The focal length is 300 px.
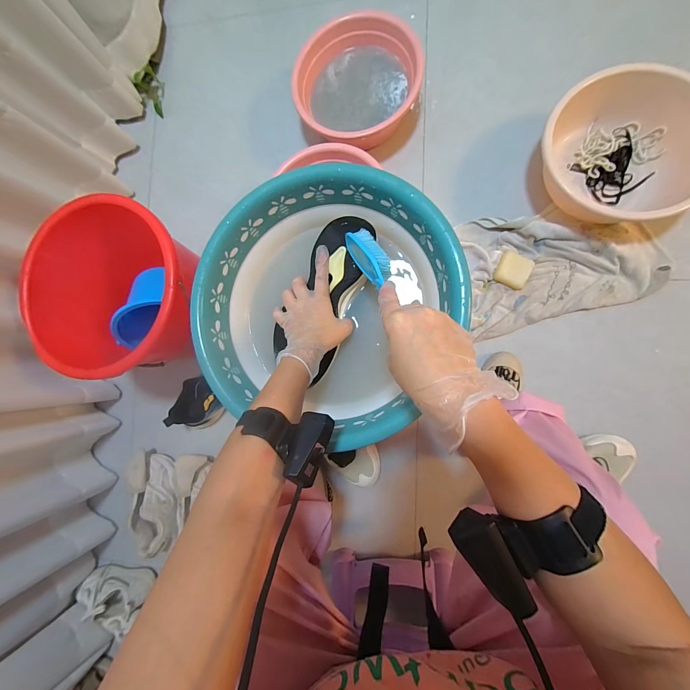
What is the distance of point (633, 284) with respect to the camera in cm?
65.0

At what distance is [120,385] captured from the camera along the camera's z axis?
0.840 metres

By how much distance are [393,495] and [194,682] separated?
0.638 m

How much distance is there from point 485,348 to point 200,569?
689 millimetres

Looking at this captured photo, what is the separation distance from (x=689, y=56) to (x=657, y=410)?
0.875 m

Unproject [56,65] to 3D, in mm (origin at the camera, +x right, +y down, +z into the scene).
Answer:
(-690, -670, 712)

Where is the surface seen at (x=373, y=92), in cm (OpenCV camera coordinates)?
(7.0, -61.5, 72.6)

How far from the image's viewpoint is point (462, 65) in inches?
29.81

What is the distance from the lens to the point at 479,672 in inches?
8.80

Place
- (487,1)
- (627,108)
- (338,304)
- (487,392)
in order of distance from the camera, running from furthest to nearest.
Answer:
(487,1) → (627,108) → (338,304) → (487,392)

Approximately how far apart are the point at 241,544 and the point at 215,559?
2.2 cm

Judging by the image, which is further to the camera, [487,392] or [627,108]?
[627,108]

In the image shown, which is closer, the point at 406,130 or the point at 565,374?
the point at 565,374

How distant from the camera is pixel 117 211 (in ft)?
2.034

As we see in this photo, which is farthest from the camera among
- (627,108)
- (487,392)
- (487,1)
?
(487,1)

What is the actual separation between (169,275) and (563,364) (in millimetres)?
839

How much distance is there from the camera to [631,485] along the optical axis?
2.675ft

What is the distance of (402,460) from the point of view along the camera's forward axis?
0.729 m

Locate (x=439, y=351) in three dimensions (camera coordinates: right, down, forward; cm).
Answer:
(7.6, 0.5, 24.1)

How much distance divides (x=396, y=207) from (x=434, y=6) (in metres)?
0.815

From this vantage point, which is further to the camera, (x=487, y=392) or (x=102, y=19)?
(x=102, y=19)

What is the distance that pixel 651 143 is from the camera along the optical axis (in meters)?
0.655

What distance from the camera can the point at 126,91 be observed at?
823mm
